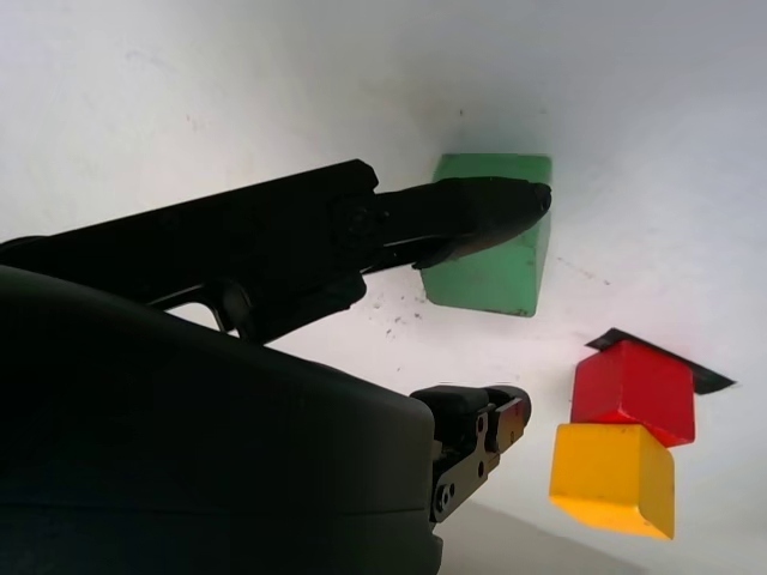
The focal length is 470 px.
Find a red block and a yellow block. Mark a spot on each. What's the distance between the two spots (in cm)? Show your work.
Red block: pixel (627, 383), depth ≈ 26.0 cm
Yellow block: pixel (611, 472), depth ≈ 24.6 cm
Difference across the image ≈ 4.6 cm
Depth difference = 26.0 − 24.6 = 1.4 cm
Distance = √(difference across the image² + depth difference²) = √(4.6² + 1.4²) = 4.8 cm
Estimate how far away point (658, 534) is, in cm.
24.4
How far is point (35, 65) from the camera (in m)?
0.239
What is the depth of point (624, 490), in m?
0.237
